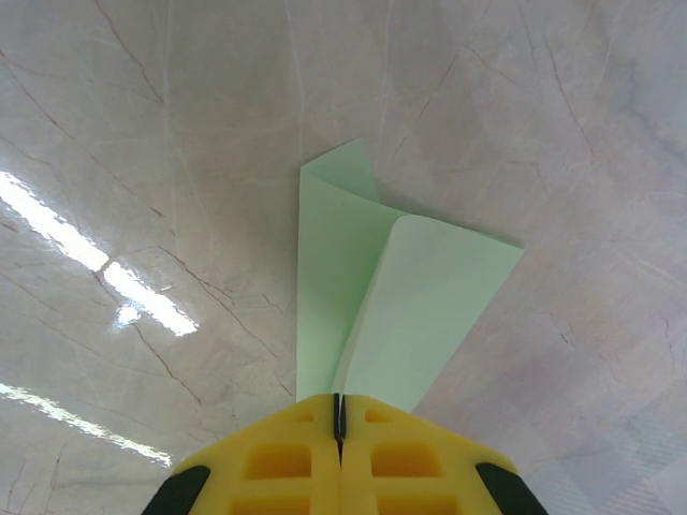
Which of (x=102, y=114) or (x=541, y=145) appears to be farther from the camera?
(x=541, y=145)

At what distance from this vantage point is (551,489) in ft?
0.94

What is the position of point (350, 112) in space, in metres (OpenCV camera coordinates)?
(0.003, -0.031, 0.090)

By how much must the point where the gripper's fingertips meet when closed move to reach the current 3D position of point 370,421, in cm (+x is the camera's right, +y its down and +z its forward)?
(0.5, -0.5, -1.5)

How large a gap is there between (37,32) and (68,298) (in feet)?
0.18

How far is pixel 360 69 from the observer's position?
8.5 centimetres

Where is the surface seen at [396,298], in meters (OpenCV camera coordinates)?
(0.018, 0.012, 0.127)

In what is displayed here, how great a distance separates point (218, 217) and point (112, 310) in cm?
3.5

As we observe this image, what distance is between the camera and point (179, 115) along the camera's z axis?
0.260 feet

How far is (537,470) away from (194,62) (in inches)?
11.17

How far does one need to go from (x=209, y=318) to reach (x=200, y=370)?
19 mm

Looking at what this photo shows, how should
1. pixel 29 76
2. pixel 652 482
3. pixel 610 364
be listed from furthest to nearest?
pixel 652 482
pixel 610 364
pixel 29 76

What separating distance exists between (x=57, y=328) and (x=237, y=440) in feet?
0.19

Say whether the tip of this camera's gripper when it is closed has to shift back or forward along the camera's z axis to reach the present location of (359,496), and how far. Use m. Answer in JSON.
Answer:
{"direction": "back", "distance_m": 0.038}

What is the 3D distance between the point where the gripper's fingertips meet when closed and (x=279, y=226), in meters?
0.05

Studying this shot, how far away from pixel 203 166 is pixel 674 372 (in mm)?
276

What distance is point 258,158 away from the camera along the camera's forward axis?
0.09 meters

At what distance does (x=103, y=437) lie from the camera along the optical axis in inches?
4.77

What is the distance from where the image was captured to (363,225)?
0.11 metres

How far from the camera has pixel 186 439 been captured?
13.4cm

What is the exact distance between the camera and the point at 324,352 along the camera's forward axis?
13.1 cm

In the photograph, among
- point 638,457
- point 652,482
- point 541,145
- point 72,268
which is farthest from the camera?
point 652,482

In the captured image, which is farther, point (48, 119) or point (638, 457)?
point (638, 457)

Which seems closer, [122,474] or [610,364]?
[122,474]

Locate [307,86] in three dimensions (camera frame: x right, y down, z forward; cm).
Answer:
(-0.6, -3.4, 8.4)

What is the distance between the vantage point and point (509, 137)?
107 millimetres

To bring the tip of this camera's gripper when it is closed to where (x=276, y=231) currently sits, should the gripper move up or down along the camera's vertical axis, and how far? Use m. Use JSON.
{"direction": "up", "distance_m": 0.042}
